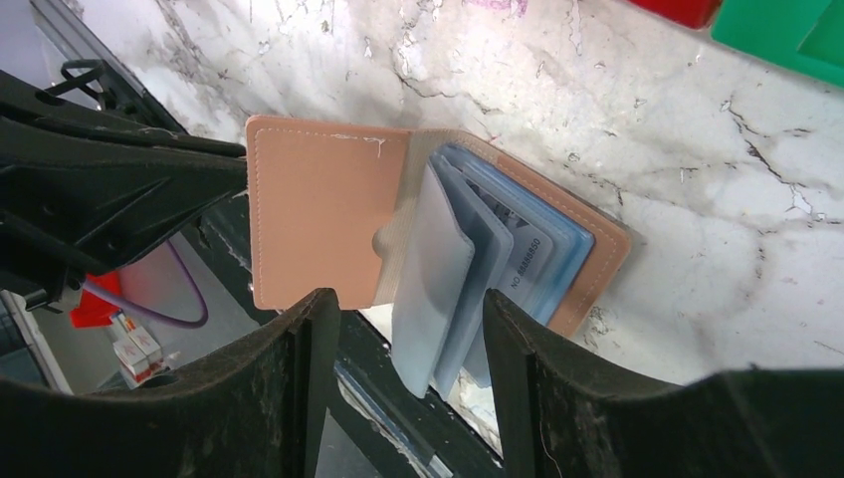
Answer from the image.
<question>Tell me the x, y, z offset in centimeters from the gripper's fingertips to the pale VIP credit card, along camera axes x right, y down, z forward.</question>
<answer>[4.2, -1.9, -0.2]</answer>
